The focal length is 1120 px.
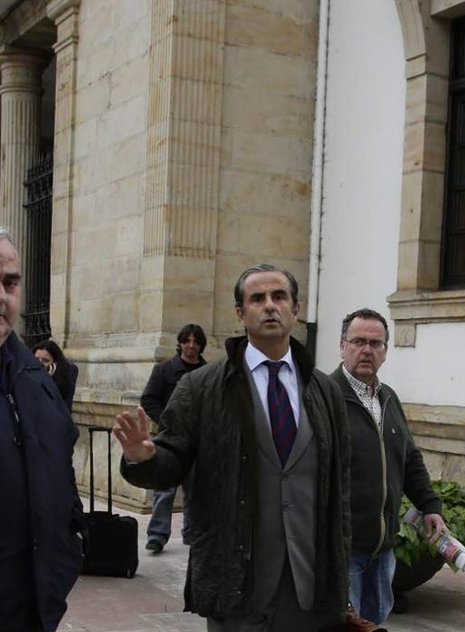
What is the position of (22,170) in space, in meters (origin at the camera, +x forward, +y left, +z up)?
(16.23, 2.99, 2.04)

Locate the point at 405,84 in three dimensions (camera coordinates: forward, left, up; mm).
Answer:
(10885, -1611, 2140)

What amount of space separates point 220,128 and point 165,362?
3.37m

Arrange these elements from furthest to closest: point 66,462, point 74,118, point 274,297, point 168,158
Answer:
point 74,118, point 168,158, point 274,297, point 66,462

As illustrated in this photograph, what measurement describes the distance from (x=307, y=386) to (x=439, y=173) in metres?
7.10

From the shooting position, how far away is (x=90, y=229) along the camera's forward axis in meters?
13.3

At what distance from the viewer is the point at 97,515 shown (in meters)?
8.50

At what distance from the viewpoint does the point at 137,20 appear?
12.5 metres

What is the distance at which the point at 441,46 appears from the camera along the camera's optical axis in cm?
1067

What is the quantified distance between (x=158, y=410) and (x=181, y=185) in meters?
3.15

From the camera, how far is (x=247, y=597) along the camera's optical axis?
3.53 m

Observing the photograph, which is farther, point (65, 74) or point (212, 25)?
point (65, 74)

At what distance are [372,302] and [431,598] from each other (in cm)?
388

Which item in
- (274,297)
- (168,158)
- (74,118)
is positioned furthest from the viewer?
(74,118)

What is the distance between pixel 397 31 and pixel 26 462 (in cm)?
911

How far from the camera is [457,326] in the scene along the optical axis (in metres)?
9.90

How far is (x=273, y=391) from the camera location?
3.81 metres

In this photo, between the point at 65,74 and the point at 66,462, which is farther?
the point at 65,74

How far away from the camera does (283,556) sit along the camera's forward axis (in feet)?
12.0

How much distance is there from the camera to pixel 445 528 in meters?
5.07

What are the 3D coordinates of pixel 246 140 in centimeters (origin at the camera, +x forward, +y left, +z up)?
(1192, -14, 179)

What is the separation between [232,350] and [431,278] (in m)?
7.00

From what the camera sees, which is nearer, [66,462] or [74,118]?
[66,462]
